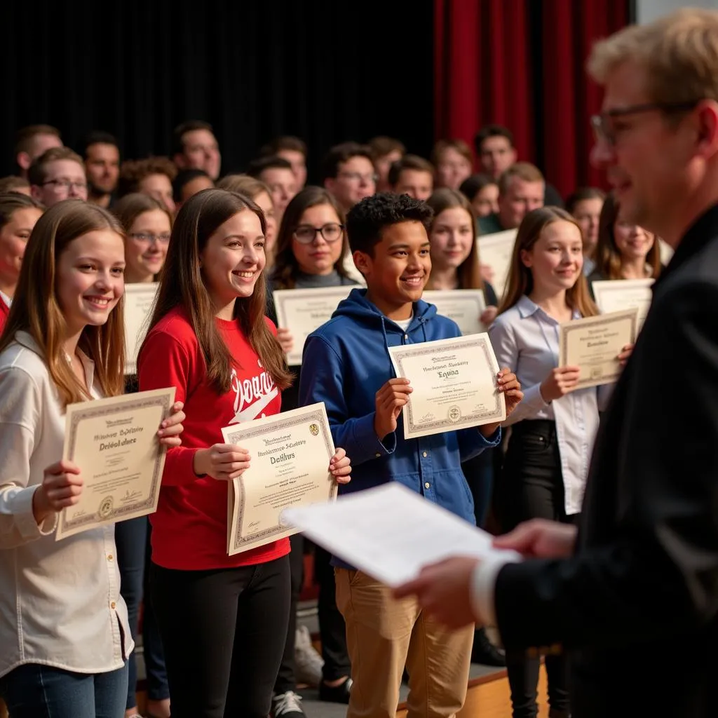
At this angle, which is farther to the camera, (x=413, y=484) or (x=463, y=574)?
(x=413, y=484)

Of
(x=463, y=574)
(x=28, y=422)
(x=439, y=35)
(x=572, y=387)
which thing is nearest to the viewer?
(x=463, y=574)

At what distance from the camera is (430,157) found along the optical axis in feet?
26.7

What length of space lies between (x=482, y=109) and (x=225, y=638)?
265 inches

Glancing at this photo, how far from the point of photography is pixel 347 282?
4.12 metres

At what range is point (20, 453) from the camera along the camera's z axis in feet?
6.92

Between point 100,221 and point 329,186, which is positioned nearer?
point 100,221

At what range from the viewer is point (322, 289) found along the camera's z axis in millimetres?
3850

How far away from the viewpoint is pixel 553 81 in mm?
8461

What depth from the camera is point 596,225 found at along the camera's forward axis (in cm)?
541

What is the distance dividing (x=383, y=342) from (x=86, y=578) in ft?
3.58

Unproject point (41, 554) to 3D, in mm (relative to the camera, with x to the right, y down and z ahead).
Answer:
(-676, 415, 2145)

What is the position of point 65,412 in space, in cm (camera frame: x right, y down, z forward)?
(-64, 12, 219)

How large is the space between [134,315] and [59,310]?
1.46 meters

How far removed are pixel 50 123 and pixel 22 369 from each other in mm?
5937

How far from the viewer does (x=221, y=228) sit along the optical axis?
8.84 ft

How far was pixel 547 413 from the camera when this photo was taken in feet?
11.6

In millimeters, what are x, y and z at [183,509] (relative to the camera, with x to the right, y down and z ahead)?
(-441, 378, 2533)

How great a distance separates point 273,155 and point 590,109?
379 centimetres

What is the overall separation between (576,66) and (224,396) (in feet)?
22.2

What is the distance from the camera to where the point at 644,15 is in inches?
320

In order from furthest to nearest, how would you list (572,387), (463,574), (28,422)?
(572,387) → (28,422) → (463,574)

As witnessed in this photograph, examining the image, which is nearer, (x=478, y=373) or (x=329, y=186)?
(x=478, y=373)
